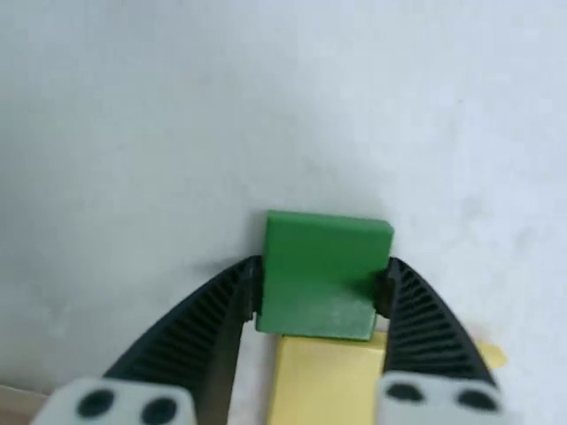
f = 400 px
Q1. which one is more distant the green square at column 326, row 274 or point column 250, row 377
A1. point column 250, row 377

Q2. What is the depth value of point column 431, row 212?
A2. 13.4 centimetres

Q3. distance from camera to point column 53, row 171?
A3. 12.7 centimetres

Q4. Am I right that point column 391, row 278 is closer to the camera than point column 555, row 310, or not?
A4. yep

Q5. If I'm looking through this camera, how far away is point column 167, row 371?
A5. 8.4 centimetres

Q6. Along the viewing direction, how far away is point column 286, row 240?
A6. 12.3 centimetres

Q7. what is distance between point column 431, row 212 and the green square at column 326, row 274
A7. 4.1 centimetres

